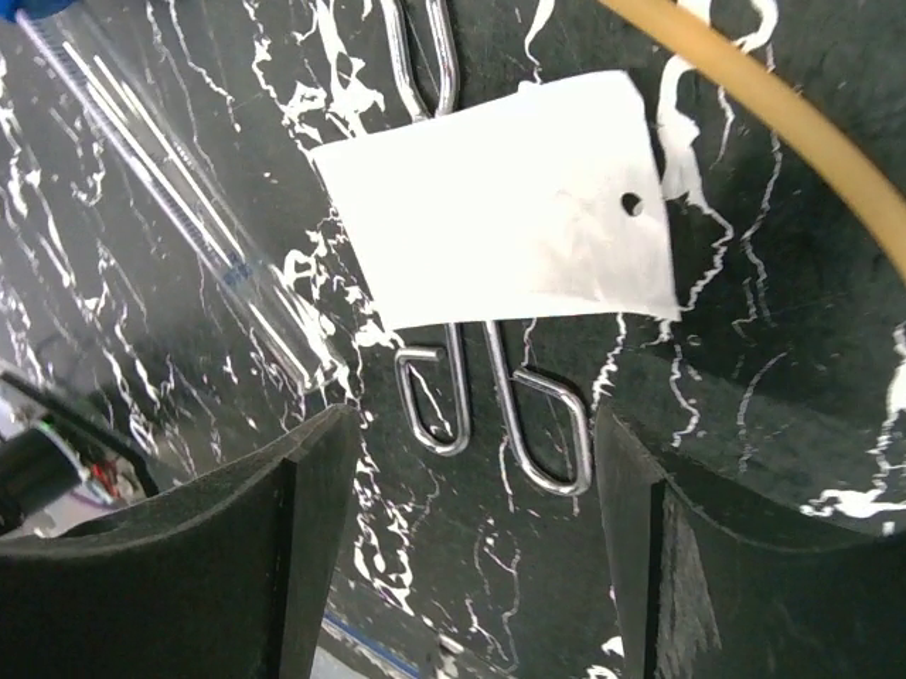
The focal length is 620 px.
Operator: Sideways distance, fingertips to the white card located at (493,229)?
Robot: Right by 0.5 cm.
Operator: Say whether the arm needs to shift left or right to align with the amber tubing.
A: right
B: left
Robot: A
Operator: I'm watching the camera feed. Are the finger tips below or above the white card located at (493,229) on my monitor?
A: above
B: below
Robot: B
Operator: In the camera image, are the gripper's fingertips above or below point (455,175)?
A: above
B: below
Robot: B
